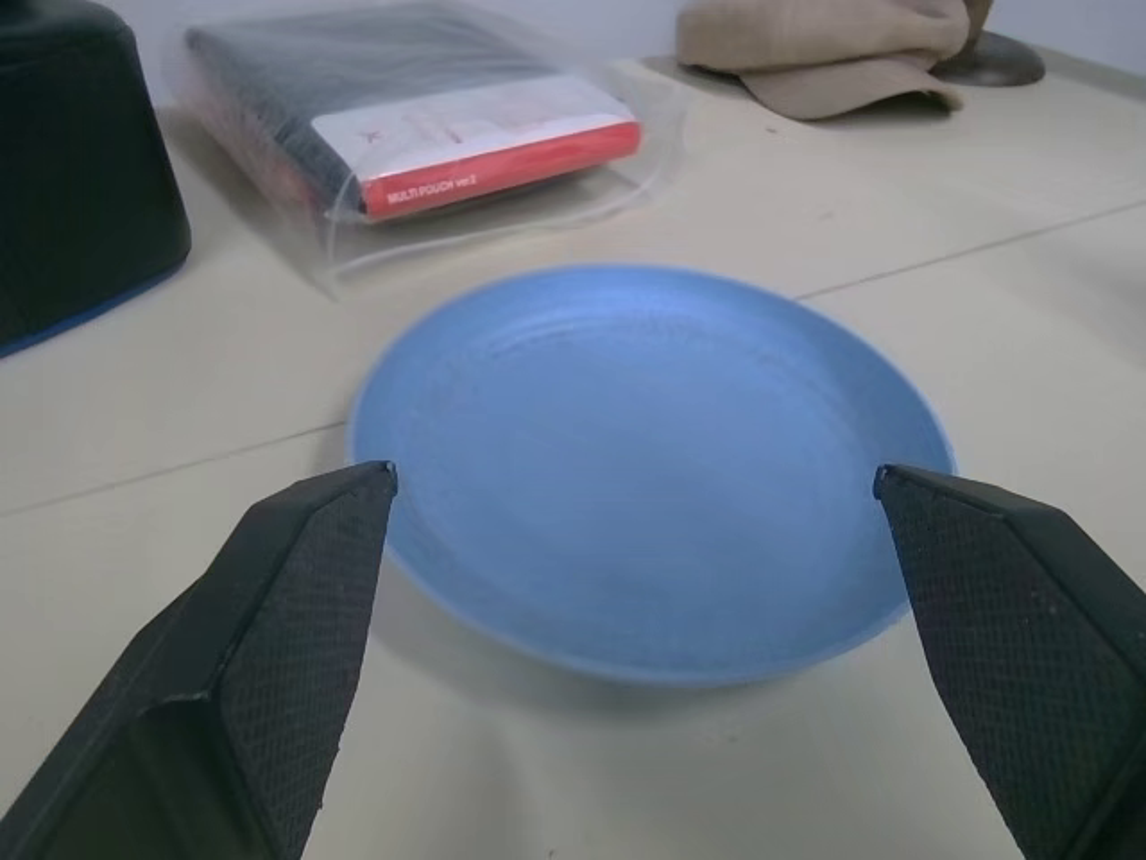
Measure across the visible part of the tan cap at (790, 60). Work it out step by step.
True span: about 20.4 cm
Edge pixels: (679, 60), (939, 60)
Apparent span = 939 - 679 = 260 px
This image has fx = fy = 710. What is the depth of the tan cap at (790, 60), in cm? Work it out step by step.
Depth = focal length * true span / apparent span = 710 * 20.4 / 260 = 55.7 cm
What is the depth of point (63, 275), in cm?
29.6
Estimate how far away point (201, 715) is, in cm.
5.6
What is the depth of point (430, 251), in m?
0.363
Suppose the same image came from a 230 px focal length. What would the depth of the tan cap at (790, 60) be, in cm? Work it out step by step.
Depth = focal length * true span / apparent span = 230 * 20.4 / 260 = 18.0 cm
